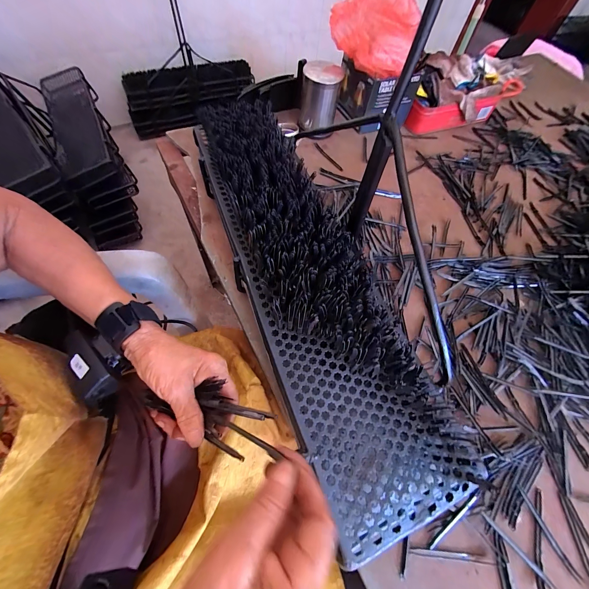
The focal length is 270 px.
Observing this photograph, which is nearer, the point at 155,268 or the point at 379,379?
the point at 379,379

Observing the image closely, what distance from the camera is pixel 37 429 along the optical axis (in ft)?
0.592

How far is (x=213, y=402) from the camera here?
0.246 m

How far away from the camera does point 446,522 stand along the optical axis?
0.295 m

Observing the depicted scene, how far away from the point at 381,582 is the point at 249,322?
31.2 centimetres

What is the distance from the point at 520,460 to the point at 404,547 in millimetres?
177

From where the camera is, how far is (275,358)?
281mm

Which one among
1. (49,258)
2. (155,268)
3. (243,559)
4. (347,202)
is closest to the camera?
(243,559)

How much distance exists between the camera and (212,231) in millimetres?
452

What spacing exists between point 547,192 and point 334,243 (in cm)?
55.9

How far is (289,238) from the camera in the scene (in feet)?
1.025

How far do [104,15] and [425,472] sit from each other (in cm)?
163.6

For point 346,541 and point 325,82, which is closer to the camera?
point 346,541

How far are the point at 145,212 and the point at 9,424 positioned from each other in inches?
42.90

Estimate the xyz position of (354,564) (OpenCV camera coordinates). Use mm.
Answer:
(45, 204, 205)

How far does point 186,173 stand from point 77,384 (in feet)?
1.394

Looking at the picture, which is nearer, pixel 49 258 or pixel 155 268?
pixel 49 258

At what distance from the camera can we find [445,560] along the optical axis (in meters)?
0.282

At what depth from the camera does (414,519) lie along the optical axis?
22.0cm

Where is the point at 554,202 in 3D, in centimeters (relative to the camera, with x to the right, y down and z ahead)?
(52.7, -18.7, 55.0)

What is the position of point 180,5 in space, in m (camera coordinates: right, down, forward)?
(-0.446, -1.133, 1.063)

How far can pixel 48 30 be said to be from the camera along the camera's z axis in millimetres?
975

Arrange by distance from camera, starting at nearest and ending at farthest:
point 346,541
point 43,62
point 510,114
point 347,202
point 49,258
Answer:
point 346,541
point 49,258
point 347,202
point 510,114
point 43,62
